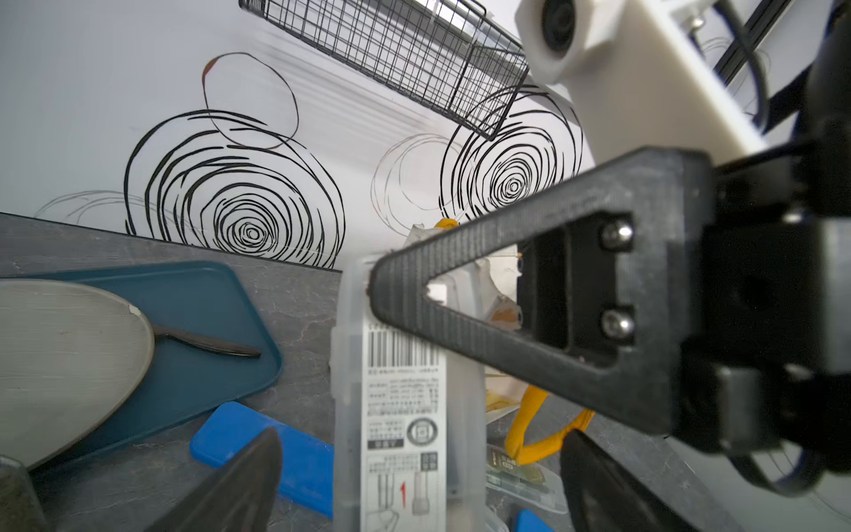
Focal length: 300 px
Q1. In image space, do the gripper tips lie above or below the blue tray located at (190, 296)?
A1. below

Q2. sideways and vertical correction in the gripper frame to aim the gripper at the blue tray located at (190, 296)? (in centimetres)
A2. left: 29.4 centimetres and down: 11.1 centimetres

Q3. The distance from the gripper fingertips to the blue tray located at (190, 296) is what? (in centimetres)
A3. approximately 40.8 centimetres

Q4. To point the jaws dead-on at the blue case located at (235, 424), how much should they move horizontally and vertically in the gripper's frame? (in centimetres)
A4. left: 17.3 centimetres and down: 15.5 centimetres

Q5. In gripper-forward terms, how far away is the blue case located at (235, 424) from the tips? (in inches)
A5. approximately 4.8 inches

